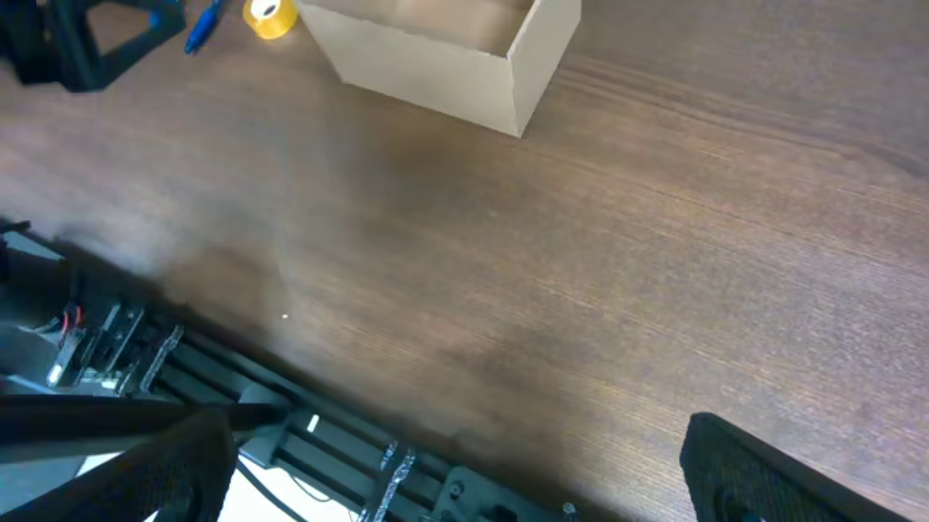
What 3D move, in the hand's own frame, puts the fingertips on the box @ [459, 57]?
left: 0.3 centimeters, then up: 6.3 centimeters, then forward: 29.6 centimeters

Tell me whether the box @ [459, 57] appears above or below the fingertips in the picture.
above

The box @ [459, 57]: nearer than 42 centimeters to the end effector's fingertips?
yes

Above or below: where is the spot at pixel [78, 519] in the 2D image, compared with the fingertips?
below

